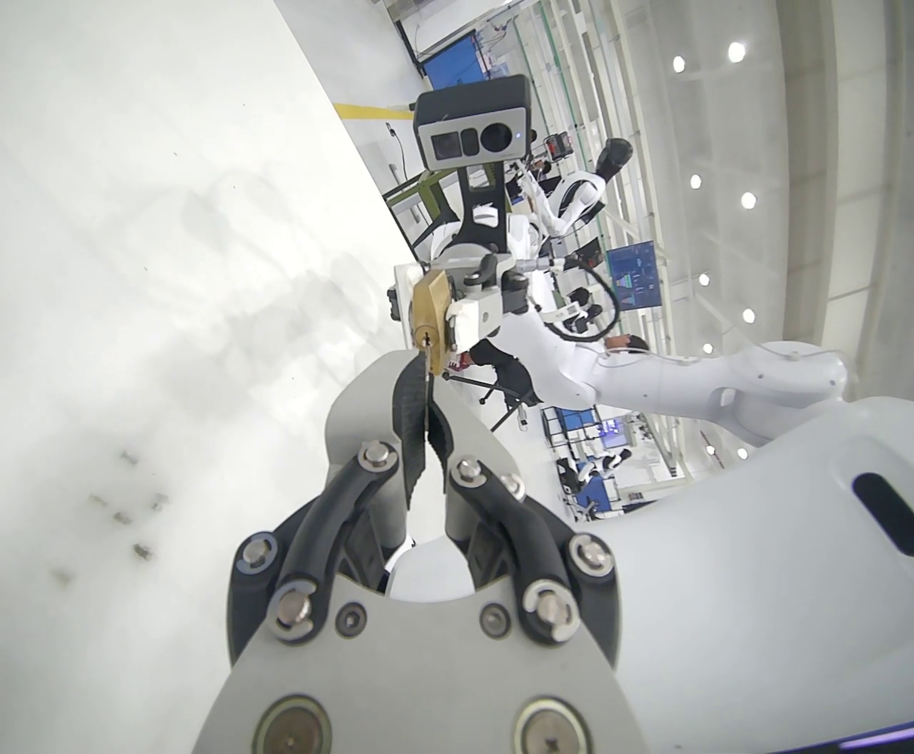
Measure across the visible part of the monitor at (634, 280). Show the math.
Physical size: about 96.6 cm
Endpoints: (629, 245), (639, 308)
Apparent size = sqrt((639 - 629)^2 + (308 - 245)^2) = 64 px
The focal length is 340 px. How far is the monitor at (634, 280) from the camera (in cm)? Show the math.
Distance = focal length * physical size / apparent size = 340 * 96.6 / 64 = 513.2 cm
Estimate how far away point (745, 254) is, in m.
4.17
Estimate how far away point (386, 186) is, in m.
2.43
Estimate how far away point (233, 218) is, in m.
0.28
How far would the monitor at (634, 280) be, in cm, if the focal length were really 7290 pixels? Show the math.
Distance = focal length * physical size / apparent size = 7290 * 96.6 / 64 = 11003.3 cm
